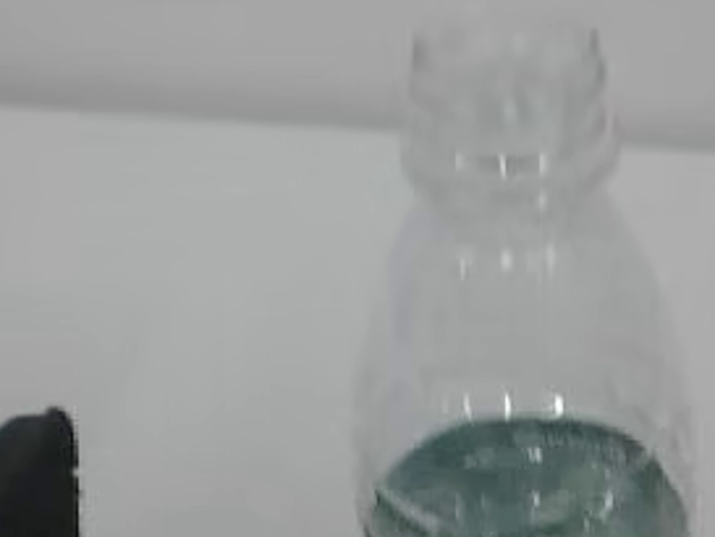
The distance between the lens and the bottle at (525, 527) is 20.8 centimeters.
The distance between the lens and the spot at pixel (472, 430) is 20.7 centimeters.
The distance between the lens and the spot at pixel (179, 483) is 38.2 centimeters.
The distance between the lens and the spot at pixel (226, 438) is 39.5 centimeters.
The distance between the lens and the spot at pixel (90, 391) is 42.1 centimeters.
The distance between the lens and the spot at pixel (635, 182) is 49.8 centimeters.
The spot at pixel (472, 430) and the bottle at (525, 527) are 1.8 centimeters apart.
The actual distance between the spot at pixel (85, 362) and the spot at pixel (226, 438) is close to 6.7 centimeters.
